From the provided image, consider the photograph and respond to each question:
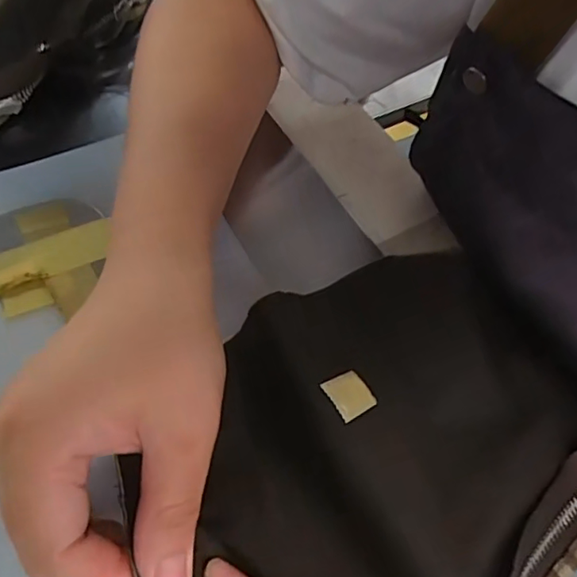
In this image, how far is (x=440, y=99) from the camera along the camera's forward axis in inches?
10.41

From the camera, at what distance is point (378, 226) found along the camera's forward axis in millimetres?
332

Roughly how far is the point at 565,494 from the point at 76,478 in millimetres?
195

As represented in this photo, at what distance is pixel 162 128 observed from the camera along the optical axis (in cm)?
23.8

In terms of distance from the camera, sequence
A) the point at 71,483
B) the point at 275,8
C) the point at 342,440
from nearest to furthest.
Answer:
the point at 71,483 < the point at 342,440 < the point at 275,8

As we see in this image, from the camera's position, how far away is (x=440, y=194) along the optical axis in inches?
11.84

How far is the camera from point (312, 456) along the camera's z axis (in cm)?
22.8

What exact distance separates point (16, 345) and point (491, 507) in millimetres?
214

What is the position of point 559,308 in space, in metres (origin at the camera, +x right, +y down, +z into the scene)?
(0.111, 0.008, 0.238)

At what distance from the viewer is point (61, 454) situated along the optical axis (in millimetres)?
159

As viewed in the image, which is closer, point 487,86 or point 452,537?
point 452,537

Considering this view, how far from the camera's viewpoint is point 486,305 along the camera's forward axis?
28.0 cm

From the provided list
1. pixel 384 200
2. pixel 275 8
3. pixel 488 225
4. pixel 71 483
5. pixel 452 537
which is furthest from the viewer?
pixel 384 200

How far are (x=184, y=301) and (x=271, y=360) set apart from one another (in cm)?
6.5

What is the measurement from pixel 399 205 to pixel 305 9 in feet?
0.404

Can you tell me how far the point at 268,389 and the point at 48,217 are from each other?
0.151m

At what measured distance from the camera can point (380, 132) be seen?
1.250 feet

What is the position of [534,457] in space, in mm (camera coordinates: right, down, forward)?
(102, 71, 240)

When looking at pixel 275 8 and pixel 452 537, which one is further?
pixel 275 8

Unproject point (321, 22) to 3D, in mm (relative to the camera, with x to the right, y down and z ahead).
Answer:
(17, -138, 292)

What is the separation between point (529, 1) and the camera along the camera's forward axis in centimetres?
22.3

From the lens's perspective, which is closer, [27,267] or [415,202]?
[27,267]
